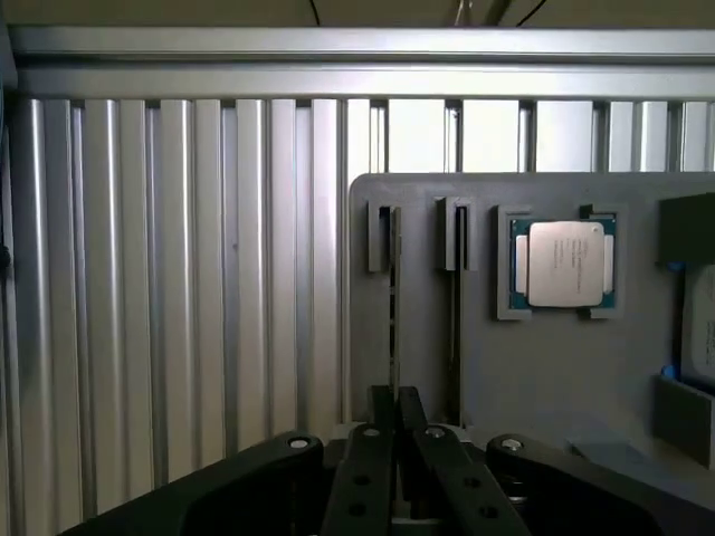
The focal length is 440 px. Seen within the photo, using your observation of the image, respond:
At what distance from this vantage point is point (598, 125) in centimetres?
23.6

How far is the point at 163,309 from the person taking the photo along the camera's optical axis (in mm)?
239

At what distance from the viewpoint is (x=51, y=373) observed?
9.36 inches

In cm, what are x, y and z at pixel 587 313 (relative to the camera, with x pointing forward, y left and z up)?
(22.5, -11.9, -2.1)

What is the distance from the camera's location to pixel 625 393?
23.1 cm

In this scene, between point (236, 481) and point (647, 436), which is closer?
point (236, 481)

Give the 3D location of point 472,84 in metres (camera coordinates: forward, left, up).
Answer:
(0.232, -0.061, 0.100)

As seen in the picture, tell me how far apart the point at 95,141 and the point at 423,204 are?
17.8 centimetres

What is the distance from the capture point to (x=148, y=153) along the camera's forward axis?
0.769 feet

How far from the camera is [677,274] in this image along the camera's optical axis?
0.747 ft

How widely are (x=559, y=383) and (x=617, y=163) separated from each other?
4.79 inches

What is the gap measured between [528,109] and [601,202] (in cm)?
6.3

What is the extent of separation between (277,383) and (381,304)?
0.07 meters

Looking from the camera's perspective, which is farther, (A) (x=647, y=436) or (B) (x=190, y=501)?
(A) (x=647, y=436)

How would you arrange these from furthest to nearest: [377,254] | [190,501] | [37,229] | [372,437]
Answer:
[37,229]
[377,254]
[372,437]
[190,501]

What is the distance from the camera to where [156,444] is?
24.0 centimetres

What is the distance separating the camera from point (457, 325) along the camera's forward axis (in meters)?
0.22

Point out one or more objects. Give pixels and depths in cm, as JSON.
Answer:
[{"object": "smooth silver aluminium bar", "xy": [358, 46], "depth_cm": 23.0}]
